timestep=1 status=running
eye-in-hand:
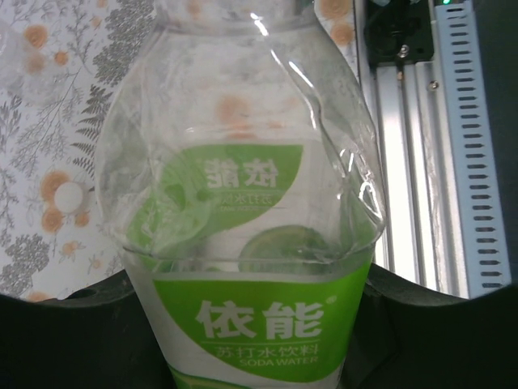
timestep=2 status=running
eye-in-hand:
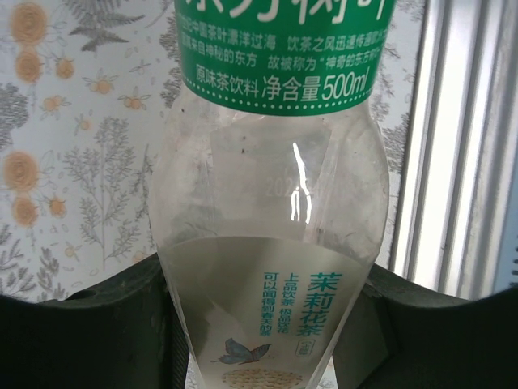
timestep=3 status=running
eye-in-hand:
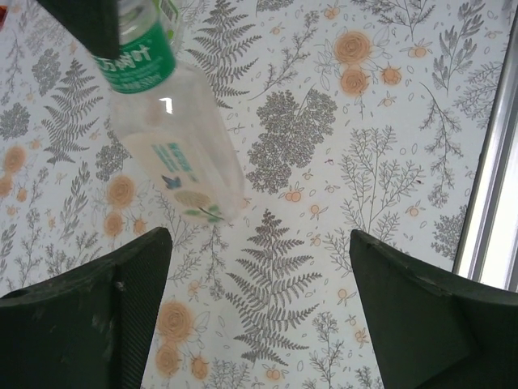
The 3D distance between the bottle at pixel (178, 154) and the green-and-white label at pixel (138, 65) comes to 0.056 m.
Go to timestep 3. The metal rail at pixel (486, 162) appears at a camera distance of 0.302 m.
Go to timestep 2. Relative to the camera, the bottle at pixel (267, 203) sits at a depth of 0.063 m.
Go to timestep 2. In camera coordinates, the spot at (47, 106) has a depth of 0.316 m.
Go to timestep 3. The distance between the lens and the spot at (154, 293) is 0.128 m.
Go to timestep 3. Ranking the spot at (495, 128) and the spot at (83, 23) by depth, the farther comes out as the spot at (495, 128).
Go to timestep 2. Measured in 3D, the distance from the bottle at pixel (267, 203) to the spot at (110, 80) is 0.305 m.
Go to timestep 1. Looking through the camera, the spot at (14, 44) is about 0.433 m away.
